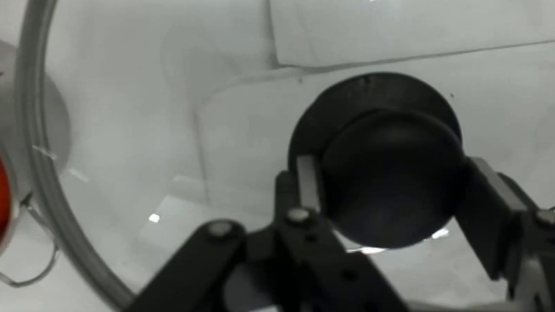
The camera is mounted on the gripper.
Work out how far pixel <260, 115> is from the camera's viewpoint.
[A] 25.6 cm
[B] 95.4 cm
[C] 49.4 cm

A

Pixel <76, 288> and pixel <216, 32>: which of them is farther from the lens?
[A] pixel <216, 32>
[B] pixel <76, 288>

B

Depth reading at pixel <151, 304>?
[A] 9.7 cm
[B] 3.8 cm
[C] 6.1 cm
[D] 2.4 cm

A

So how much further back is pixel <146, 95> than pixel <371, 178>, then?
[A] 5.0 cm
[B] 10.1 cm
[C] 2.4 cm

B

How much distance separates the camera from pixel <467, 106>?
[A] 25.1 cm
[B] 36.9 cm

A

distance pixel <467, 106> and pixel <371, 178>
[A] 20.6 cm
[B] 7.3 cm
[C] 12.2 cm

C

